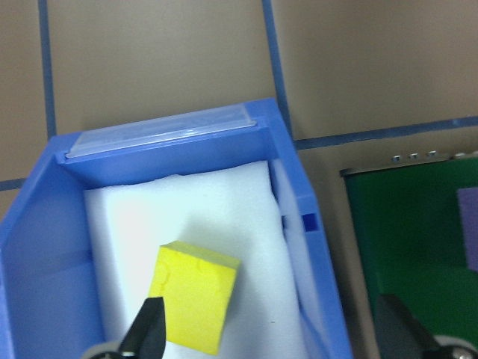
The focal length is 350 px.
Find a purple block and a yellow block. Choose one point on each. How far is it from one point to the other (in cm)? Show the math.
Purple block: at (467, 194), depth ≈ 26.0 cm
Yellow block: at (195, 277), depth ≈ 24.8 cm
Offset in the image plane ≈ 21.1 cm
Depth offset = 26.0 − 24.8 = 1.2 cm
Straight-line distance = √(offset in the image plane² + depth offset²) = √(21.1² + 1.2²) = 21.1 cm
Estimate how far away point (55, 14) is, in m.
0.366
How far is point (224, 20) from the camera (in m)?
0.357
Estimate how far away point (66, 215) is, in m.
0.284
